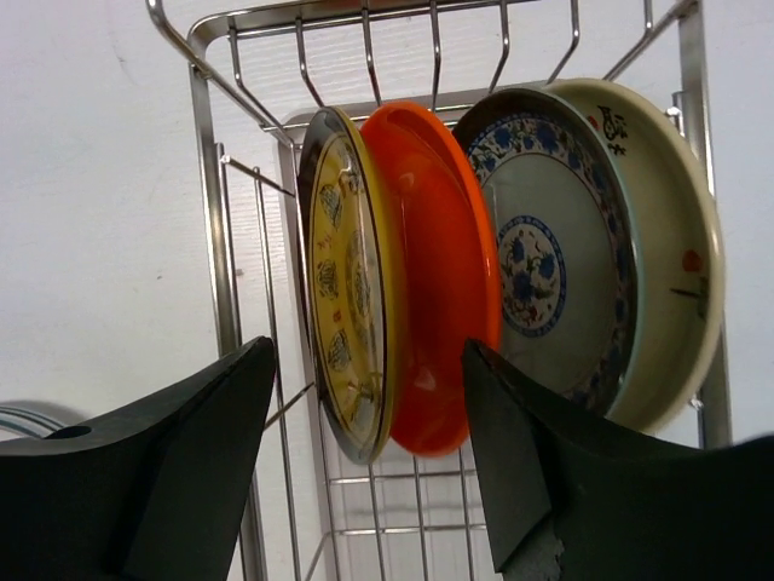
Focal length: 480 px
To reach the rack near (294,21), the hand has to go left.
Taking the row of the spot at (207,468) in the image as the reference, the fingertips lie above it.
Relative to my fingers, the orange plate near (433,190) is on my right.
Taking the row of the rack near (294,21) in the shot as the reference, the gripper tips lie below it.
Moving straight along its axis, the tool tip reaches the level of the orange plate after 6.1 cm.
